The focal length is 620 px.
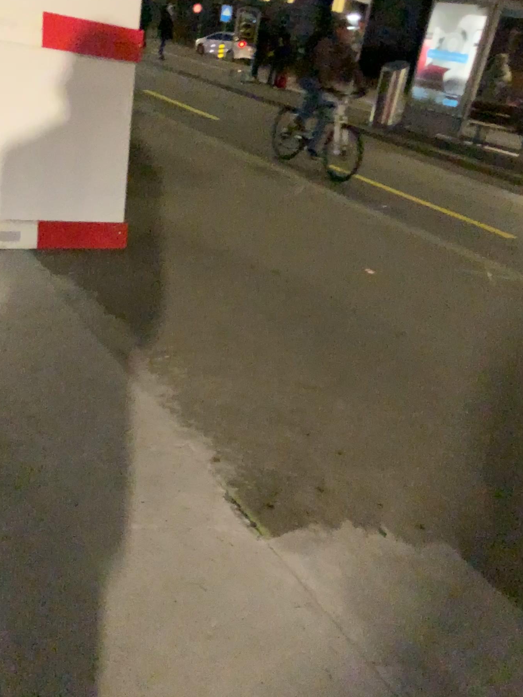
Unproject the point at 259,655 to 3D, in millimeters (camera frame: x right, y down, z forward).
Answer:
(-5, 638, 1294)

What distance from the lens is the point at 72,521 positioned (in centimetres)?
152

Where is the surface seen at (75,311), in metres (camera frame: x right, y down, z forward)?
(-0.80, -0.16, 2.63)

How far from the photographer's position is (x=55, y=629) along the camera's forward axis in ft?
4.11

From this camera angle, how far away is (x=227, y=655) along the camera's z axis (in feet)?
4.20

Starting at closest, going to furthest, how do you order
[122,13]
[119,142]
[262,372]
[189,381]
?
[189,381] < [262,372] < [122,13] < [119,142]

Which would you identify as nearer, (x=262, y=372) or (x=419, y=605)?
(x=419, y=605)

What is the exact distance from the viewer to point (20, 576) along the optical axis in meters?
1.35

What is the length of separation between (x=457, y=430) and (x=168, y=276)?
166 cm

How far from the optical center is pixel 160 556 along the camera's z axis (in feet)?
4.86

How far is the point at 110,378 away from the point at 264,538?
87 centimetres

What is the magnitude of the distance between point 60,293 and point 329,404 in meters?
1.33

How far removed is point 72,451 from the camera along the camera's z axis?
5.79 ft

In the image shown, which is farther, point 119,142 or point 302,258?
point 302,258

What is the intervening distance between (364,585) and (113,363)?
3.96ft

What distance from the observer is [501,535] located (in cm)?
184

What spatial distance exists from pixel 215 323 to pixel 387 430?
96 cm

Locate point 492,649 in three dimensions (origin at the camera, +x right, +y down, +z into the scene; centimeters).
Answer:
(53, 69, 144)

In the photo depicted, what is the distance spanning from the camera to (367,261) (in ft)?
14.0

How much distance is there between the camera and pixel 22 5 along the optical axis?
2.71 meters

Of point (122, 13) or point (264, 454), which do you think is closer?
point (264, 454)

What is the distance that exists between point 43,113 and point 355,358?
188cm

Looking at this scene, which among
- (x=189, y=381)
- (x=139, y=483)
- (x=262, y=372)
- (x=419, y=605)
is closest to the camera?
(x=419, y=605)
